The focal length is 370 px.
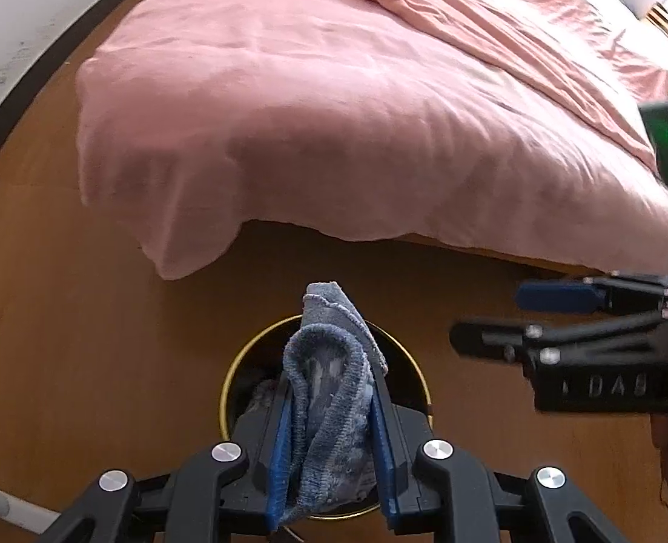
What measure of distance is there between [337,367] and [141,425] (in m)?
0.58

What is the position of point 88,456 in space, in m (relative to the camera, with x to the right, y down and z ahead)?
(-0.421, 0.310, 0.474)

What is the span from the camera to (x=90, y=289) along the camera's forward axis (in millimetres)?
603

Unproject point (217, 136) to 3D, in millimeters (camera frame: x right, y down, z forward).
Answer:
(-104, -123, 311)

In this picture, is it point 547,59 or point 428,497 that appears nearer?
point 428,497

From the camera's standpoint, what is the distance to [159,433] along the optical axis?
0.53 metres

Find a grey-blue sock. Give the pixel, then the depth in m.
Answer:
(329,399), 0.102 m

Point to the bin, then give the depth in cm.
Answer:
(411, 368), 43.7 cm

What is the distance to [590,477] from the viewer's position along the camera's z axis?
27.92 inches

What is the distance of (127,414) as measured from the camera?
531 millimetres

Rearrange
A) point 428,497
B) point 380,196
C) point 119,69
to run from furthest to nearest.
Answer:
point 380,196
point 119,69
point 428,497

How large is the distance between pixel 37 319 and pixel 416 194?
2.291 ft

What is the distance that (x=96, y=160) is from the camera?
0.32 meters

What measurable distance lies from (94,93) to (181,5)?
0.20m

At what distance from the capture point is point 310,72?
34.7cm

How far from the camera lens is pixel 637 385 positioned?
0.277 feet

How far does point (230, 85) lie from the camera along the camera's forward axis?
1.016ft

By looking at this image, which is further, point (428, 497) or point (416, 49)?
point (416, 49)

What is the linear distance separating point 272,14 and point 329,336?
50.2cm
